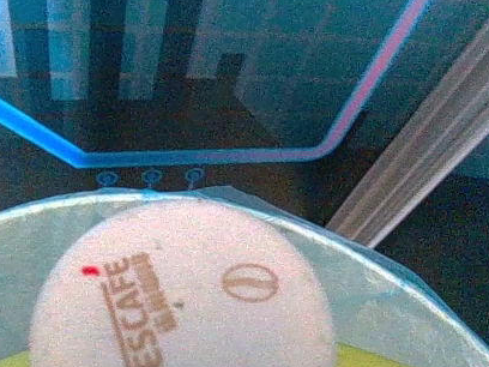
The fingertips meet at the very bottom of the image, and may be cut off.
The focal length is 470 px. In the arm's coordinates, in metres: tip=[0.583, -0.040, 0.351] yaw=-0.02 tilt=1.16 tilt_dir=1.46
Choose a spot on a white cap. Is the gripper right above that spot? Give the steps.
White cap: at (182, 334)
Spot straight below the gripper: (187, 356)
Offset right in the picture ≈ -0.008 m
Offset up in the picture ≈ -0.012 m, after correcting for the viewing angle (in raw pixels, the point is above the landing spot)
Picture right, in the arm's axes = (cos(yaw), sin(yaw)) = (cos(-0.02), sin(-0.02)) = (1.000, -0.020)
Picture up, in the arm's axes = (-sin(yaw), cos(yaw)) = (0.020, 1.000)
Move = offset right * picture right + offset up * picture up = -0.008 * (1.000, -0.020) + (-0.012) * (0.020, 1.000) = (-0.008, -0.012) m
New position = tip + move = (0.583, -0.040) + (-0.008, -0.012) = (0.575, -0.052) m
Length of the move = sqrt((-0.008)^2 + (-0.012)^2) = 0.014 m
Lined up (within 0.02 m)? 0.014 < 0.02, so yes
